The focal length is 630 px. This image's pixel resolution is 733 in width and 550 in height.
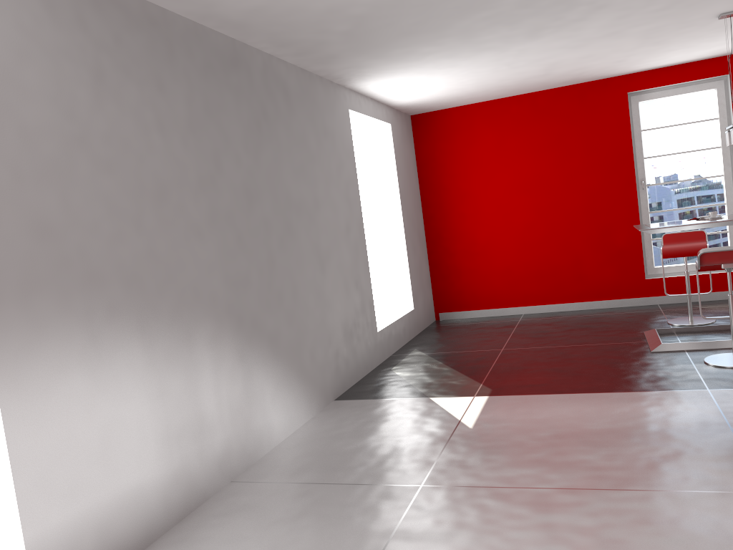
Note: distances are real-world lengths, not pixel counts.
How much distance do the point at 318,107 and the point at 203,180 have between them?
1.92 metres

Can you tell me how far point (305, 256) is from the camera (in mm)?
4710

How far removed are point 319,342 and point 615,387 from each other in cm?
212

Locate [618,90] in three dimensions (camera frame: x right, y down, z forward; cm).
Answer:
(281, -206, 710)

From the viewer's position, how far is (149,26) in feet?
10.7

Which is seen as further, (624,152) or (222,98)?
(624,152)

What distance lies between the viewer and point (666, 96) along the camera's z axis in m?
7.04

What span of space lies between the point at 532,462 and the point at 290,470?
1335 mm

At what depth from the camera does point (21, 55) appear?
8.16 ft

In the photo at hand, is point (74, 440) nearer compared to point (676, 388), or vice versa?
point (74, 440)

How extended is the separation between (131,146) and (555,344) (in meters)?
4.22

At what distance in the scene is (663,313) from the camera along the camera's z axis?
6.67 m

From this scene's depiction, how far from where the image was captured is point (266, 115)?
435 centimetres

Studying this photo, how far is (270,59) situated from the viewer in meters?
4.49

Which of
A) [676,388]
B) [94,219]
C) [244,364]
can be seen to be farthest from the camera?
[676,388]

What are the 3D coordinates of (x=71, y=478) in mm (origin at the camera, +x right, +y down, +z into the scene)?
(-1171, 807, 2523)

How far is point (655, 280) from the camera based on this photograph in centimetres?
720

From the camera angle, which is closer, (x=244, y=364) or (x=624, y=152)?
(x=244, y=364)

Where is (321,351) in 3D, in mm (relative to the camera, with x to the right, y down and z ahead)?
(-340, 584, 4820)

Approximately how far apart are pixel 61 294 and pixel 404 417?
2.45 metres

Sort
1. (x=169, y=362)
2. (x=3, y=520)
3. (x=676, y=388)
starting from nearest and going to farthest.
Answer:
1. (x=3, y=520)
2. (x=169, y=362)
3. (x=676, y=388)

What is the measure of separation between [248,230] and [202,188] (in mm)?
504

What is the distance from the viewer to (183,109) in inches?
136
